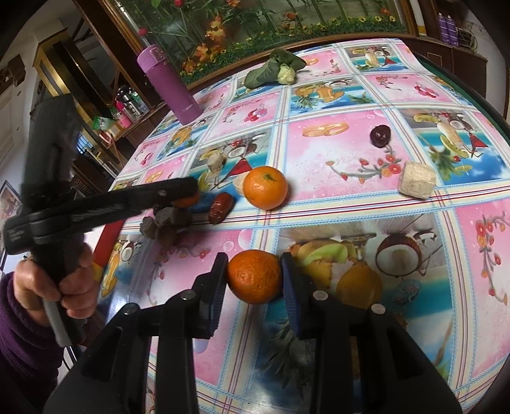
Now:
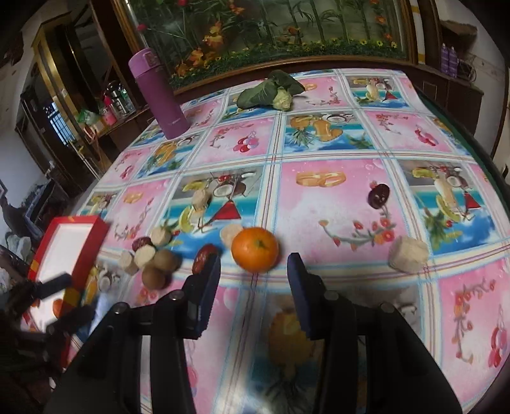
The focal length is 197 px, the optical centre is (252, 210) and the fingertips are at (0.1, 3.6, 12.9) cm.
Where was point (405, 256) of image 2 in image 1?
[411, 177]
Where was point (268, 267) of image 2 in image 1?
[279, 202]
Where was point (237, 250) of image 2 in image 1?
[248, 188]
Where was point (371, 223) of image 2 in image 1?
[377, 159]
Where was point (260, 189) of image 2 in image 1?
[269, 145]
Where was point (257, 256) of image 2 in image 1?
[267, 189]
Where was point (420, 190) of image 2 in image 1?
[423, 132]
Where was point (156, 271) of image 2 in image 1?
[175, 228]
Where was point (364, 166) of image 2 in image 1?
[366, 116]
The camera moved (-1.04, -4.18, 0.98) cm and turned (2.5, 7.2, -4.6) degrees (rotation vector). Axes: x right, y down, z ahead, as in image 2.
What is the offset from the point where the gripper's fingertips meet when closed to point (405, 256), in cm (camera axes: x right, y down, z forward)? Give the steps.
Match in image 1: (411, 177)
Lens distortion: too large to triangulate
Depth ~ 10.4 cm
Right of the camera ~ 10.7 cm
Down from the camera ~ 3.3 cm
From the fingertips = (right, down, depth) - fingertips = (10.7, 3.3, 10.4) - (0.1, 3.6, 12.9) = (10.6, -0.3, -2.5) cm
If I closed now, would that point be between the fingertips? no
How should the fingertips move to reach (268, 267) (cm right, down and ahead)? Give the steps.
Match in image 1: (279, 202)
Lens distortion: small
Corrected for the turn = (279, 202) rotated by (-2.5, -7.2, 4.6) degrees = (254, 212)
Disparity in y = 212 - 267 = -55 px
Pixels from centre = 212 - 210 = 2 px
Depth = (focal length * move down - pixels from centre * move ahead) / disparity = (197 * (-4.18) - 2 * 0.98) / (-55) = (-823.46 - 1.96) / (-55) = -825.42 / (-55) = 15.0 cm
Right of the camera ~ 1.2 cm
Down from the camera ~ 4.5 cm
From the fingertips = (right, down, depth) - fingertips = (1.2, 4.5, 15.0) - (0.1, 3.6, 12.9) = (1.1, 0.9, 2.1) cm
If I closed now, would that point be between the fingertips? no
